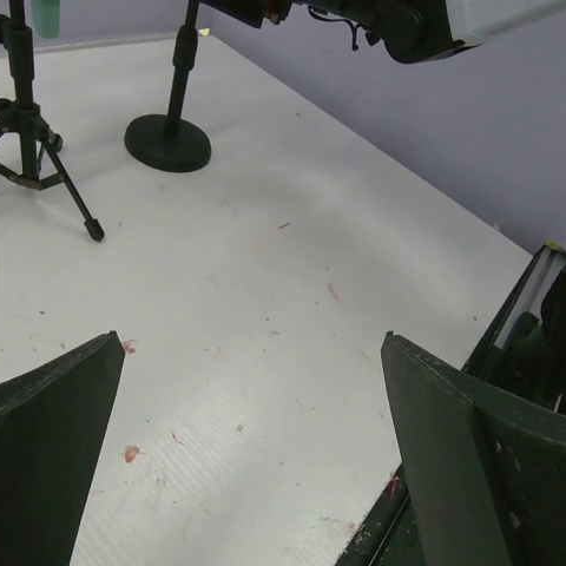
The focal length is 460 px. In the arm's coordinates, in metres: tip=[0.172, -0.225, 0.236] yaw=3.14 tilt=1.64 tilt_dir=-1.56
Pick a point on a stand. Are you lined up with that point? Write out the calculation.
Stand: at (17, 117)
Where the gripper would land if it went straight down: (166, 542)
Gap right in the image: about -0.188 m
Gap up in the image: about 0.298 m
Image right, in the arm's axes = (cos(yaw), sin(yaw)) = (cos(3.14), sin(3.14)) = (-1.000, 0.002)
Image up, in the arm's axes = (-sin(yaw), cos(yaw)) = (-0.002, -1.000)
Move = gap right * image right + gap up * image up = -0.188 * (-1.000, 0.002) + 0.298 * (-0.002, -1.000) = (0.187, -0.298) m
Target = tip + move = (0.172, -0.225) + (0.187, -0.298) = (0.359, -0.523) m
Length of the move = sqrt(0.187^2 + (-0.298)^2) = 0.352 m
Lined up (within 0.02 m)? 0.352 >= 0.02, so no
